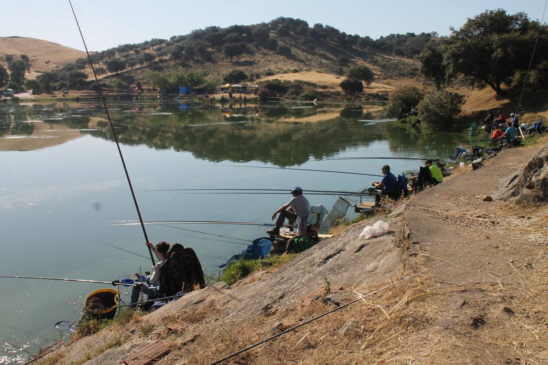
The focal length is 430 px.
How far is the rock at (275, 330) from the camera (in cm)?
432.4
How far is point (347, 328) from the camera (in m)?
3.967
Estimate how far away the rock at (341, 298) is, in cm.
463.3
